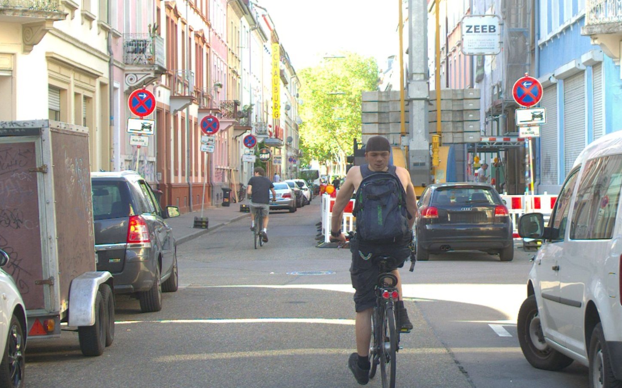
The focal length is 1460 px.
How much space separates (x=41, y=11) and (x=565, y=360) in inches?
765

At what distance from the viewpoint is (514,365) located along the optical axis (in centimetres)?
1179

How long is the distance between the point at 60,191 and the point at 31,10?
17.6m

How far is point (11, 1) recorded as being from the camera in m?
28.5

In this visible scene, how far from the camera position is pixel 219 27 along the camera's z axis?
224ft

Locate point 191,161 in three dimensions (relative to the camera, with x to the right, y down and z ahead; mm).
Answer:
(-4635, -1271, 56783)

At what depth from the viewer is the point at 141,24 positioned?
1735 inches

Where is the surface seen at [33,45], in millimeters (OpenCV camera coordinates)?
(-5643, -3004, 29848)

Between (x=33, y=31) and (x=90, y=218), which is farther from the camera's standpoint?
(x=33, y=31)

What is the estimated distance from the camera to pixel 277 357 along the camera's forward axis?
12.2 meters

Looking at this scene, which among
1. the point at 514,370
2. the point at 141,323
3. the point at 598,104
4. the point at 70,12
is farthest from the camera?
the point at 598,104

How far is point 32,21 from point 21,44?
1.83ft

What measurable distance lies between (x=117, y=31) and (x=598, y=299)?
3136 centimetres

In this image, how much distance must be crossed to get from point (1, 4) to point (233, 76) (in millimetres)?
48302

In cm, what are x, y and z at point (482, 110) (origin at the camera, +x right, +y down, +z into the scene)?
(461, -222, 3910)

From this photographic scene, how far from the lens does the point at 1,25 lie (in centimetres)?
2940

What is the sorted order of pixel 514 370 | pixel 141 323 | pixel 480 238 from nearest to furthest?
pixel 514 370, pixel 141 323, pixel 480 238

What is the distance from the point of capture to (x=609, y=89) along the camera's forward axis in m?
31.7

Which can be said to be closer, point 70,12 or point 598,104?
point 70,12

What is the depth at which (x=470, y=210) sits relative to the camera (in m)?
25.7

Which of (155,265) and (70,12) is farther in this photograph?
(70,12)

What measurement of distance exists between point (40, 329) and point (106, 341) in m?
0.93

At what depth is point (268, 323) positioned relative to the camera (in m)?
14.9
